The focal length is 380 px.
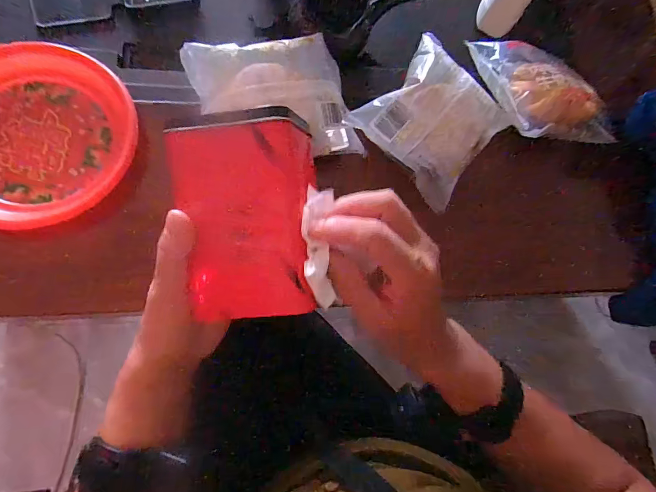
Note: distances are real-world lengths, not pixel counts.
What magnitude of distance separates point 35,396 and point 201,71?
1.00m

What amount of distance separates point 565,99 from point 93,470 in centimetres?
50.8

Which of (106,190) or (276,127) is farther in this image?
(106,190)

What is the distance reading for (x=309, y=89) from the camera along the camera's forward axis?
1.113 feet

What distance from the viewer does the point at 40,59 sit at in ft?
1.14

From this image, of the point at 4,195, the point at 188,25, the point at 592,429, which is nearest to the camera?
the point at 4,195

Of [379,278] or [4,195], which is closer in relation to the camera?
[379,278]

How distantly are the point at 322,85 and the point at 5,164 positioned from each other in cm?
28.7

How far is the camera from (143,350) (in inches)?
10.56

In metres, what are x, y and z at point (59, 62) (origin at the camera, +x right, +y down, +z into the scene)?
(-0.249, -0.170, 0.352)

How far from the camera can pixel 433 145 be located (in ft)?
1.13

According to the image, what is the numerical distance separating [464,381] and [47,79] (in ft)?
1.48

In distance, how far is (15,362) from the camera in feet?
3.05

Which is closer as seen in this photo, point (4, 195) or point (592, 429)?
point (4, 195)

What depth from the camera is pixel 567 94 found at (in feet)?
1.22

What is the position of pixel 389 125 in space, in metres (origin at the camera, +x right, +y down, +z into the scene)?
(0.056, -0.110, 0.345)

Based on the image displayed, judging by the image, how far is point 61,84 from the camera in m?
0.35

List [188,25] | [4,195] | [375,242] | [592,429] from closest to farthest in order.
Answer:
1. [375,242]
2. [4,195]
3. [592,429]
4. [188,25]

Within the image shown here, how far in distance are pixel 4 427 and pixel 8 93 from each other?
95.9cm

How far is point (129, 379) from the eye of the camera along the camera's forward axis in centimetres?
26.7

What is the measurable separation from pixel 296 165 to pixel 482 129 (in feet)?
0.68

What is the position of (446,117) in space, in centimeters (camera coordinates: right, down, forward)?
(10.8, -11.7, 34.5)

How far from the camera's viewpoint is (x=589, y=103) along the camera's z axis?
38.4 centimetres
